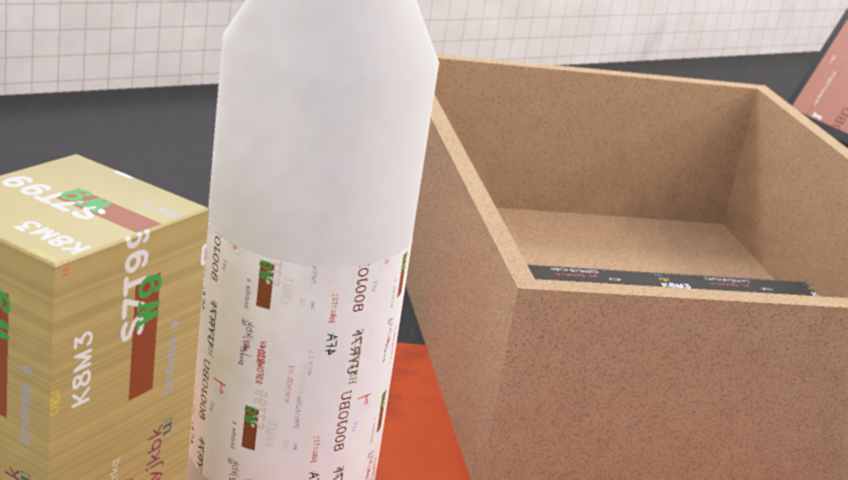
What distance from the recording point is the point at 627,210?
1.04 metres

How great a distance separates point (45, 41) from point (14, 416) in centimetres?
72.4

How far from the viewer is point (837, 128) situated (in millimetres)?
1312

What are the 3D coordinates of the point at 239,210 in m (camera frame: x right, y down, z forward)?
(-0.074, -0.012, 0.514)

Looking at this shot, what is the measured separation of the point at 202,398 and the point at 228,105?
134mm

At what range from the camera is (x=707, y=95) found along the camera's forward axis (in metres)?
1.01

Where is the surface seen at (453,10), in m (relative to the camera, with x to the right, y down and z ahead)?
(0.031, -0.241, 1.348)

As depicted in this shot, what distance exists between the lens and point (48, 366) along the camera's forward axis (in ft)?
1.41

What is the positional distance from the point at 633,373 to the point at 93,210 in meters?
0.29

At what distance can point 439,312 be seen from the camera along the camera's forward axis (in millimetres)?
766

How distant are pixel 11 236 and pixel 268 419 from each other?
154 millimetres

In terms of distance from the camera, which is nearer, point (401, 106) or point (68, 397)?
point (68, 397)

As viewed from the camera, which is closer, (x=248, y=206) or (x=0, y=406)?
(x=0, y=406)

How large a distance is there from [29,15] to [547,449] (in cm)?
66.4

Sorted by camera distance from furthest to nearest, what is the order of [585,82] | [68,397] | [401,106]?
[585,82], [401,106], [68,397]

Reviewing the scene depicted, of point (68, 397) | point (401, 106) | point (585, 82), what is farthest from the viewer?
point (585, 82)

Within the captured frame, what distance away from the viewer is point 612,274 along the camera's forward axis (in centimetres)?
81.7

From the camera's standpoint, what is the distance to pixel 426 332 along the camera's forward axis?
798 mm

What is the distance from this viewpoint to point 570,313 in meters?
0.62

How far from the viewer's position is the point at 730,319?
633mm

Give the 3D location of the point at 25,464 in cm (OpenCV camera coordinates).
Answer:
(-14.0, 7.9, 45.1)

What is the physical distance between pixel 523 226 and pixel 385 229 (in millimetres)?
480
